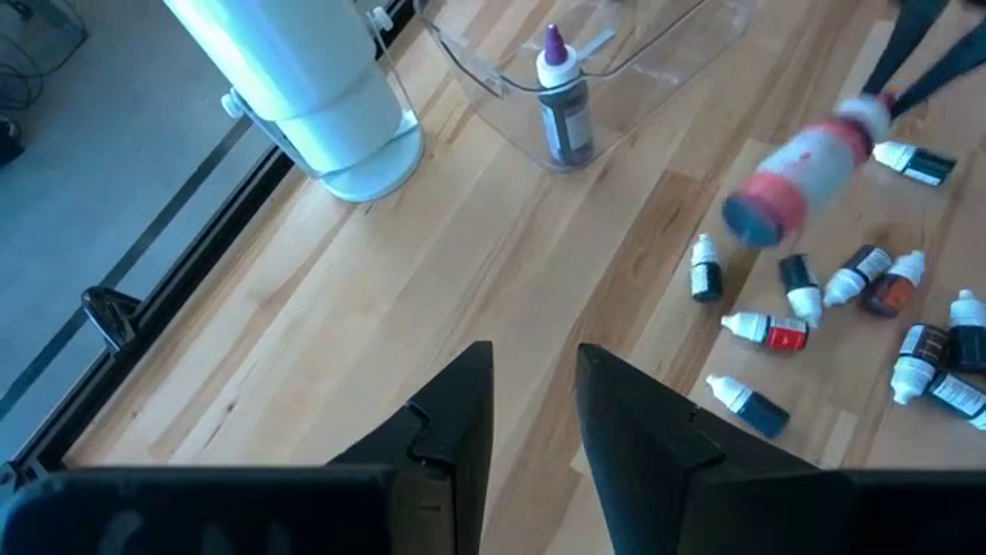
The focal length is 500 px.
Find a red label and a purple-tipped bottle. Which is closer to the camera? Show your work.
Red label: pixel (789, 330), depth: about 30.5 cm
Purple-tipped bottle: pixel (563, 99), depth: about 34.4 cm
Compare the depths: 30.5 < 34.4
Answer: red label
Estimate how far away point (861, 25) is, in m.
0.403
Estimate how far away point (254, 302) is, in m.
0.433
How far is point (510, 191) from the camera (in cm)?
41.8
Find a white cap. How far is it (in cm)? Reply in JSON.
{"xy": [960, 316], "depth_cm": 28.9}
